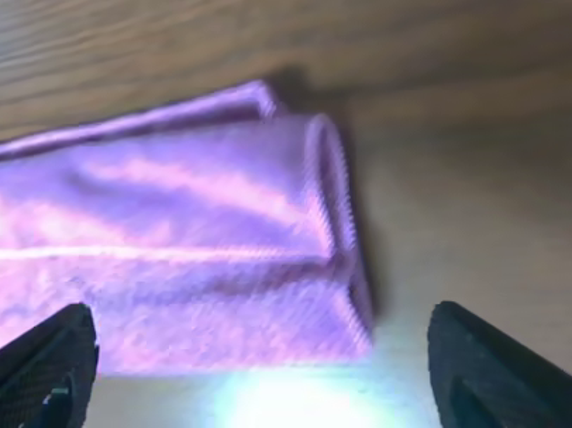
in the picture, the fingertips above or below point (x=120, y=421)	above
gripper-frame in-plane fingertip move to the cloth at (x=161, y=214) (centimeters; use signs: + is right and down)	-4.1, 2.8
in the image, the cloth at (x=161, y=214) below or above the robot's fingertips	above
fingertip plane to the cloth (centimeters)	10.1
